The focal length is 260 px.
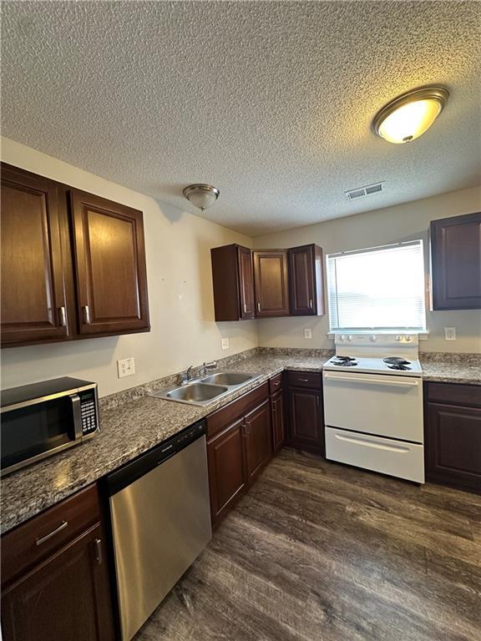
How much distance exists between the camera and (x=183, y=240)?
8.13 feet

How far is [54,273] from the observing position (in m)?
1.28

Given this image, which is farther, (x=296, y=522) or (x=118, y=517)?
(x=296, y=522)

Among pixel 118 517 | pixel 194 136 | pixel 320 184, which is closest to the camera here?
pixel 118 517

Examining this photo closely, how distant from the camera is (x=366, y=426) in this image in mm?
2301

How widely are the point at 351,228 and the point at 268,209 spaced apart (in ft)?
3.37

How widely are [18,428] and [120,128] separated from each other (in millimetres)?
1495

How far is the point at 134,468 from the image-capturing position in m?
1.20

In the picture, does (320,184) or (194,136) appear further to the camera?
(320,184)

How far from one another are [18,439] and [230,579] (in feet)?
4.43

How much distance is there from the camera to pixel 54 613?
0.93 metres

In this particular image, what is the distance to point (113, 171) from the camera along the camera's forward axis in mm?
1769

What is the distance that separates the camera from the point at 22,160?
145 centimetres

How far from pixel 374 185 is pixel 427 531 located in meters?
2.57

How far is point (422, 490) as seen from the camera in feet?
6.84

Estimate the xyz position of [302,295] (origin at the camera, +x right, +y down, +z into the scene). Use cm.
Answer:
(70, -29, 295)

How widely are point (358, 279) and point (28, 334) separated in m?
2.96

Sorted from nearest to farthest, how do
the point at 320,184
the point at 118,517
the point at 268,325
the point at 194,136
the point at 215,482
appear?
the point at 118,517, the point at 194,136, the point at 215,482, the point at 320,184, the point at 268,325

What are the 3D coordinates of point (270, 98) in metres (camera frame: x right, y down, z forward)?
(0.14, -1.04, 1.22)

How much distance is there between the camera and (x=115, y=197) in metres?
1.92

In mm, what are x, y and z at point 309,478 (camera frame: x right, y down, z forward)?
(606, 1391, 2293)

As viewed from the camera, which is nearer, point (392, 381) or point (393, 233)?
point (392, 381)

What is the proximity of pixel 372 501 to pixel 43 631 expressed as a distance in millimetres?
2038
